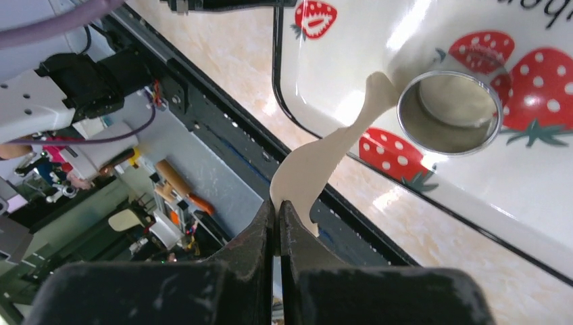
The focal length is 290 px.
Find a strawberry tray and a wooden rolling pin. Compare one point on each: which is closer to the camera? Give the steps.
Strawberry tray: pixel (346, 38), depth: about 23.0 cm
Wooden rolling pin: pixel (176, 181), depth: about 71.9 cm
Depths: 23.0 < 71.9
Closer: strawberry tray
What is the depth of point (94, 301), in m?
0.031
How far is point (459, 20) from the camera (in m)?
0.176
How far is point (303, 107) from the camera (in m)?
0.305
